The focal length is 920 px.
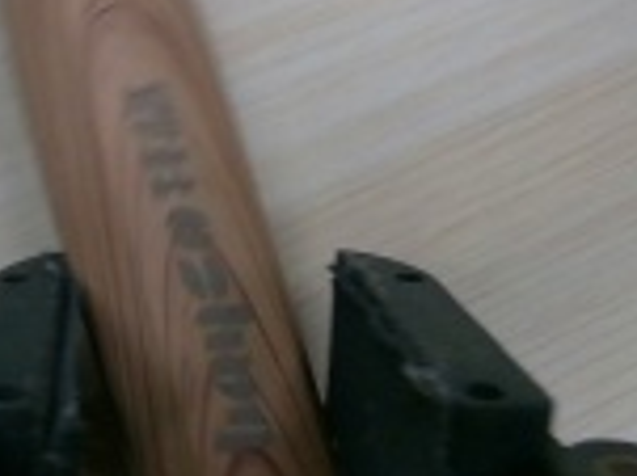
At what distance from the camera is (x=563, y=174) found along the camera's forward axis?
155mm

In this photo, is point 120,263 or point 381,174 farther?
point 381,174

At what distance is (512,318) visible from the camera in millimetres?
150

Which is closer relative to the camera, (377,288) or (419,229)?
(377,288)

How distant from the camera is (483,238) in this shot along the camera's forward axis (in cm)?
14.9

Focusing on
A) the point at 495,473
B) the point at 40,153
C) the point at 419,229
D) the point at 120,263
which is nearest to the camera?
the point at 495,473

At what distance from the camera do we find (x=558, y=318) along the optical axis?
15.2cm

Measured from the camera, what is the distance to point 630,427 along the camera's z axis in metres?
0.15

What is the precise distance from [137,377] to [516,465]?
0.04 meters

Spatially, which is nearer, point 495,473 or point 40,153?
point 495,473

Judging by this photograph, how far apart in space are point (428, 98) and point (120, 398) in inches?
2.91

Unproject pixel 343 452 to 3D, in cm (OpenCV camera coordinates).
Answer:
(0.2, 2.2, 9.6)

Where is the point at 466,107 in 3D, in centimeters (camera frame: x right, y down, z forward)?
(2.2, -2.0, 15.0)

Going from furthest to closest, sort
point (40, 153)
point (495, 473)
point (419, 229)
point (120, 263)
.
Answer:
point (419, 229)
point (40, 153)
point (120, 263)
point (495, 473)

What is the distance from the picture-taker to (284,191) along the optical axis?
140 millimetres

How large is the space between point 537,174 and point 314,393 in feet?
0.22

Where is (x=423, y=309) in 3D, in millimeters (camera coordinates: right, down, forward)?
(10, 7, 92)

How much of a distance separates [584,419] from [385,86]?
0.06 meters

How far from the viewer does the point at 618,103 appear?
0.520 ft

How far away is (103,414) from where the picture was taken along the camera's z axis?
0.356 ft

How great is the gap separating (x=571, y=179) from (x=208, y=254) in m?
0.08

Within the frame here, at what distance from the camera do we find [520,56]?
6.06 inches
